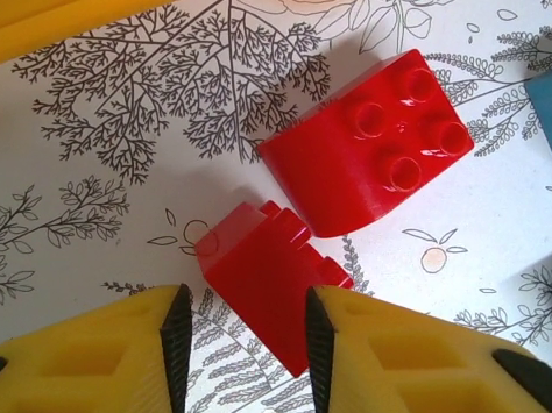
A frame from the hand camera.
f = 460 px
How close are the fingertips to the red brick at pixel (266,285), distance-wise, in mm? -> Roughly 12mm.
